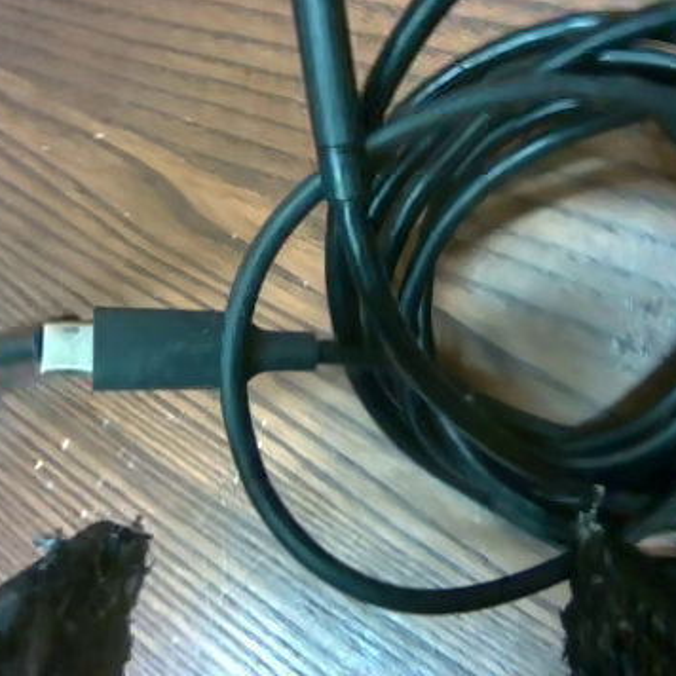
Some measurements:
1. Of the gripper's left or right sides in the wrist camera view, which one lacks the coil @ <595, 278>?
left
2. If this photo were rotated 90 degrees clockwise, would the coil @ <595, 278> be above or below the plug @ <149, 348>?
below
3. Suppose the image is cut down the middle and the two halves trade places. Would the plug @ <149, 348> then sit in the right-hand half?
yes
